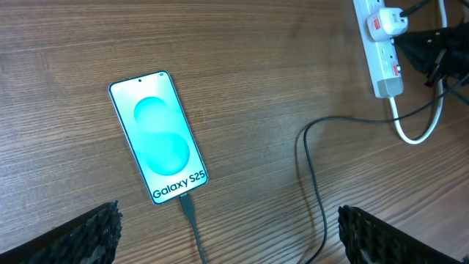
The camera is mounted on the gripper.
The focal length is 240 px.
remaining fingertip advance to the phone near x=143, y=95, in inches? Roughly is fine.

Around 8 inches.

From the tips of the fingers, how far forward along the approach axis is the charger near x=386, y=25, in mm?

Around 359 millimeters.

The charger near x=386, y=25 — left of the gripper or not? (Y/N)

N.

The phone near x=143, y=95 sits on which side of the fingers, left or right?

Left.

